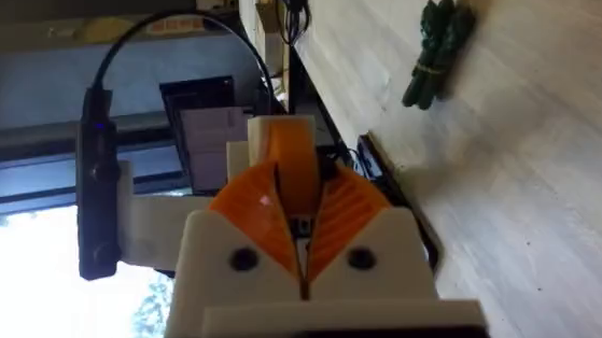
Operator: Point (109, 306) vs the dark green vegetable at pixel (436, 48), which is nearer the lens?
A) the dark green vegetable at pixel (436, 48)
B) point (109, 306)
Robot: A
